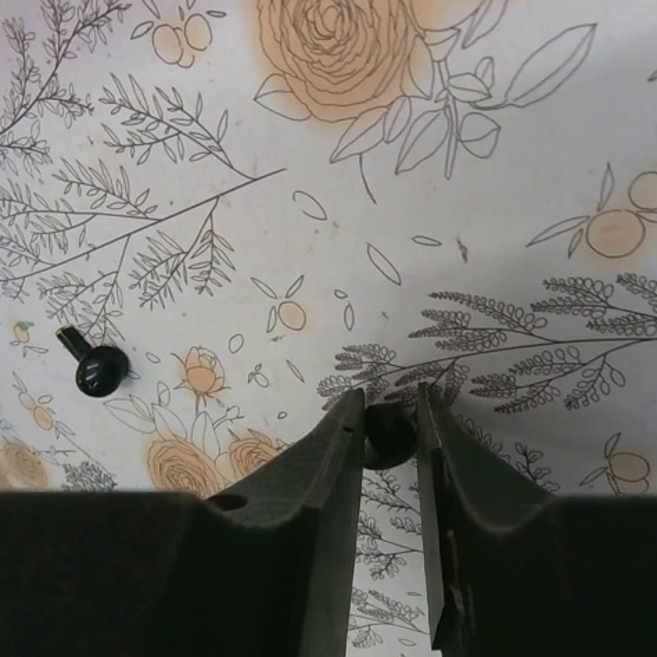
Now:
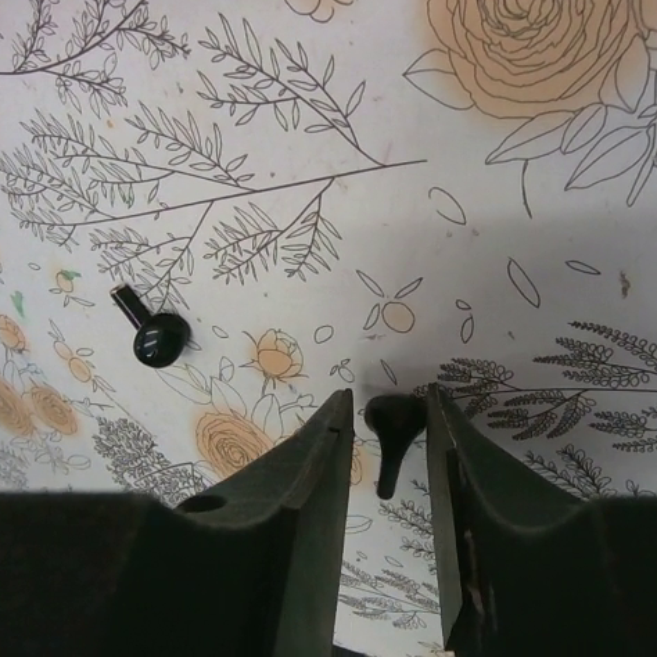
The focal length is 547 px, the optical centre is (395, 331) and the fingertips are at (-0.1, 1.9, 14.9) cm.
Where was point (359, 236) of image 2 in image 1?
[247, 245]
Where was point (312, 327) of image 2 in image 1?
[226, 339]
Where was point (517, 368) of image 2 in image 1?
[397, 346]
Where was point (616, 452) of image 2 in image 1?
[498, 416]
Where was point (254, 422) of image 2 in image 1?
[194, 443]
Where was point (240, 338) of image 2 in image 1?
[170, 361]
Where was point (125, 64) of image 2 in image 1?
[46, 128]
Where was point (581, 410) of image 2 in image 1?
[459, 379]
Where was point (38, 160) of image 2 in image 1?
out of view
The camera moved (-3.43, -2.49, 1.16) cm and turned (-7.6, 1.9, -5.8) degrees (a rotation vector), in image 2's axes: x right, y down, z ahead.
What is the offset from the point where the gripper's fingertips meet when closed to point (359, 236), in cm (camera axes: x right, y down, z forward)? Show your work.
Same point in image 1: (247, 245)
Lens distortion: small
With the camera's turn undone = (247, 245) rotated by (7.6, -1.9, 5.8) degrees = (236, 151)
Disparity in x = 236 - 359 = -123 px
Pixels from centre = 236 - 395 = -159 px
Depth = (focal length * move right - pixels from centre * move ahead) / disparity = (547 * (-3.43) - (-159) * 1.16) / (-123) = (-1876.21 - (-184.44)) / (-123) = -1691.77 / (-123) = 13.8 cm
Right of the camera = (x - centre x) * depth / focal length = (359 - 395) * 13.8 / 547 = -0.9 cm
Down from the camera = (y - centre y) * depth / focal length = (236 - 331) * 13.8 / 547 = -2.4 cm
From the fingertips = (right, down, depth) - fingertips = (-0.9, -2.4, 13.8) - (-0.1, 1.9, 14.9) = (-0.8, -4.3, -1.1) cm
Would closing now pinch that exact spot? no
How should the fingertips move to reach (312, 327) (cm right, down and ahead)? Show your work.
Same point in image 1: (226, 339)
Lens distortion: small
With the camera's turn undone = (226, 339) rotated by (7.6, -1.9, 5.8) degrees = (208, 247)
Disparity in x = 208 - 312 = -104 px
Pixels from centre = 208 - 395 = -187 px
Depth = (focal length * move right - pixels from centre * move ahead) / disparity = (547 * (-3.43) - (-187) * 1.16) / (-104) = (-1876.21 - (-216.92)) / (-104) = -1659.29 / (-104) = 16.0 cm
Right of the camera = (x - centre x) * depth / focal length = (312 - 395) * 16.0 / 547 = -2.4 cm
Down from the camera = (y - centre y) * depth / focal length = (327 - 331) * 16.0 / 547 = -0.1 cm
From the fingertips = (right, down, depth) - fingertips = (-2.4, -0.1, 16.0) - (-0.1, 1.9, 14.9) = (-2.3, -2.0, 1.1) cm
Would closing now pinch that exact spot? no
